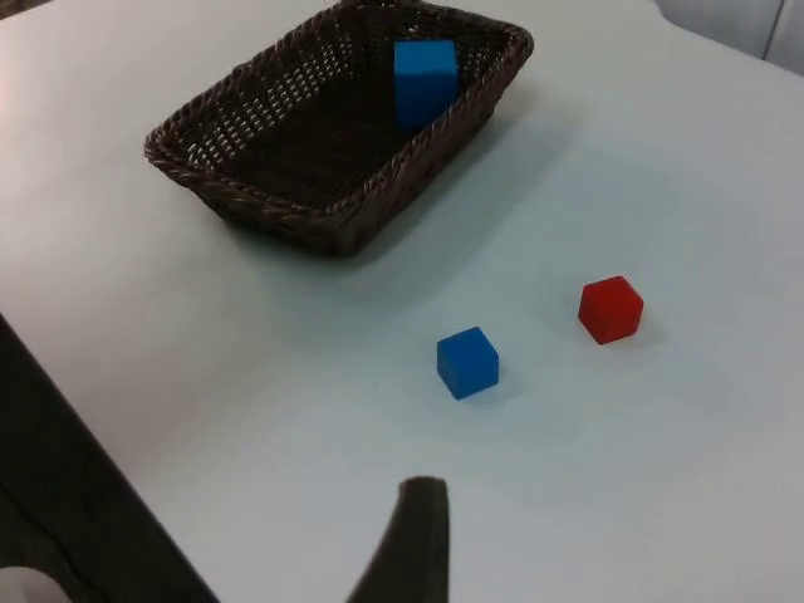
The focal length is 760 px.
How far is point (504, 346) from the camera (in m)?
0.502
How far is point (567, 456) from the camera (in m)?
0.444
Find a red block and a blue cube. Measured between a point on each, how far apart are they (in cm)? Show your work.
Red block: at (609, 313), depth: about 48.3 cm
Blue cube: at (467, 363), depth: about 46.0 cm
Gap in the image plane: about 9.6 cm
Depth gap = 48.3 - 46.0 = 2.3 cm
Distance = sqrt(gap in the image plane^2 + depth gap^2) = sqrt(9.6^2 + 2.3^2) = 9.9 cm
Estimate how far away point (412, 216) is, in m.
0.593
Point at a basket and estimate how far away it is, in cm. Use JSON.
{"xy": [294, 147], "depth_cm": 64.5}
